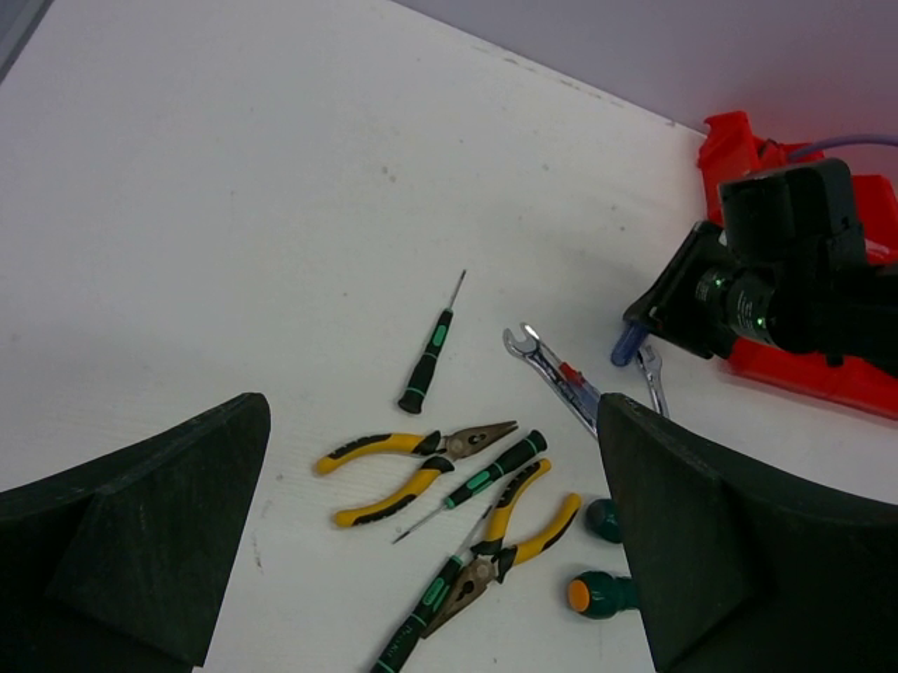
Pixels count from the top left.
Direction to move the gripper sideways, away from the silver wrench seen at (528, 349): left.
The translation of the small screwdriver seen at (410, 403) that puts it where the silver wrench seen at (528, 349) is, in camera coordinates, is 99 millimeters to the right, 40 millimeters up and 66 millimeters forward.
